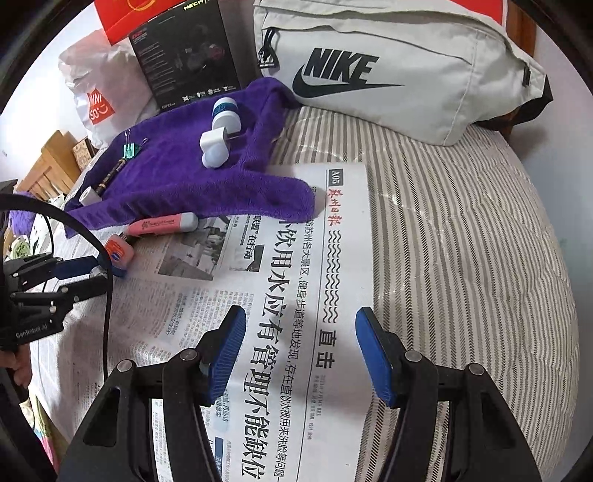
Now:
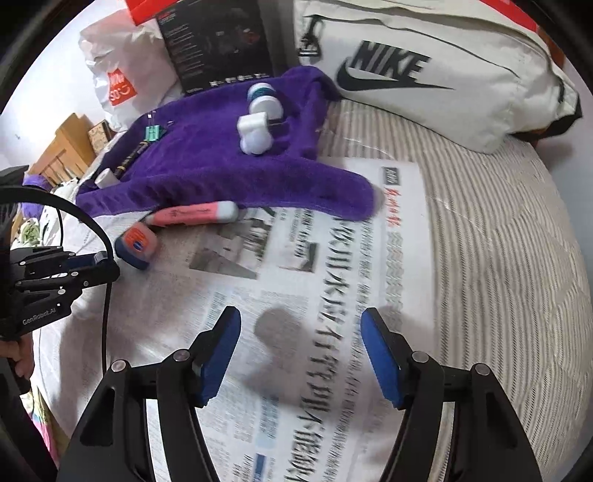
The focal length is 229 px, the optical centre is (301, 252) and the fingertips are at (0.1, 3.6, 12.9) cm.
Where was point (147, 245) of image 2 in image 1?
[124, 255]
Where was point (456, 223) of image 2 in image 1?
[402, 217]
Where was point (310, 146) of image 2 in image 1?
[255, 158]
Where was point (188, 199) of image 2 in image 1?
[157, 212]
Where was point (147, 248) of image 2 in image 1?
[124, 258]
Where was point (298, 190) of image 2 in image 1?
[248, 199]
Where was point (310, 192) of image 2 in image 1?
[257, 200]
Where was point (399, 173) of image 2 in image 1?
[344, 174]
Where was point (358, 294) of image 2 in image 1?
[298, 290]
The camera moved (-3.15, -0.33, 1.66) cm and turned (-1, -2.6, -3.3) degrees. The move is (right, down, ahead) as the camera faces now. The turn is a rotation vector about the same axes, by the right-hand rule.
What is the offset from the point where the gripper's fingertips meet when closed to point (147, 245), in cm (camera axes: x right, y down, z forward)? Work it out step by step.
In image 1: (124, 255)
Lens distortion: too large to triangulate
Estimated depth ≈ 15.7 cm
Right of the camera ≈ -12.6 cm
Down from the camera ≈ -0.6 cm
From the fingertips = (right, down, depth) - fingertips = (-12.6, -0.6, 15.7) - (0.1, 3.6, 12.9) = (-12.7, -4.2, 2.8) cm
Between the fingers? no
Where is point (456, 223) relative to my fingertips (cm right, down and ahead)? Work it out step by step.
In image 1: (402, 217)
Lens distortion: too large to triangulate
Estimated depth ≈ 15.1 cm
Right of the camera ≈ 12.3 cm
Down from the camera ≈ -2.3 cm
From the fingertips = (right, down, depth) - fingertips = (12.3, -2.3, 15.1) - (0.1, 3.6, 12.9) = (12.2, -5.9, 2.2) cm
Between the fingers? no
